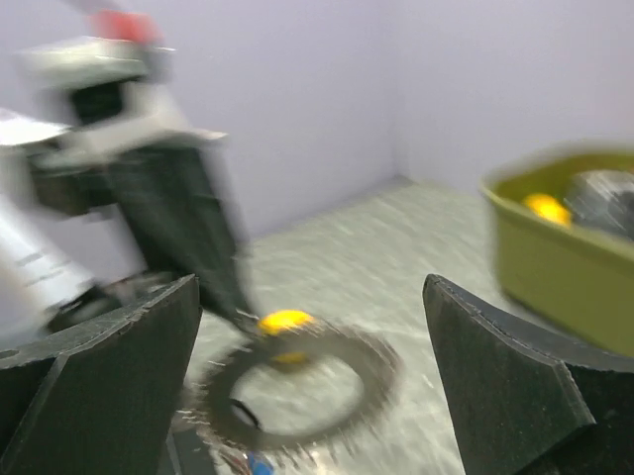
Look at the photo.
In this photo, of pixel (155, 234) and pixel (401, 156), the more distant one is pixel (401, 156).
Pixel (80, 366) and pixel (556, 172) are 28.1 inches apart.
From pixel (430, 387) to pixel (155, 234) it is 14.5 inches.
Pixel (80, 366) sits 3.0 inches from the camera.
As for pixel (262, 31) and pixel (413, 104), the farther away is pixel (413, 104).
